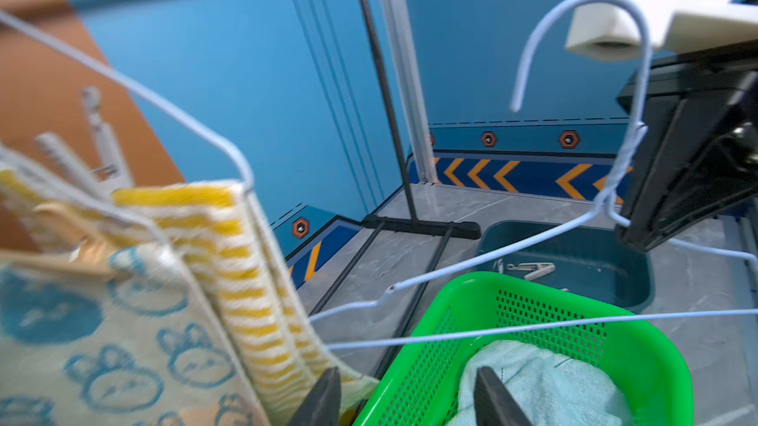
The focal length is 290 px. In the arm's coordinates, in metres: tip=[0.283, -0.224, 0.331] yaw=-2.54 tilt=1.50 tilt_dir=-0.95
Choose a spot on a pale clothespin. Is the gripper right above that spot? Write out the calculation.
Pale clothespin: pixel (86, 262)
Where the gripper would land: below the image
Offset right in the image: about -0.155 m
Offset up in the image: about 0.058 m
Image right, in the arm's axes = (cos(yaw), sin(yaw)) = (cos(-2.54), sin(-2.54)) = (-0.824, -0.566)
Image up, in the arm's axes = (-sin(yaw), cos(yaw)) = (0.566, -0.824)
Move = offset right * image right + offset up * image up = -0.155 * (-0.824, -0.566) + 0.058 * (0.566, -0.824) = (0.161, 0.040) m
Target = tip + move = (0.283, -0.224) + (0.161, 0.040) = (0.444, -0.184) m
Distance to move = sqrt(0.161^2 + 0.040^2) = 0.166 m
Lined up (within 0.02 m)? 0.166 >= 0.02, so no
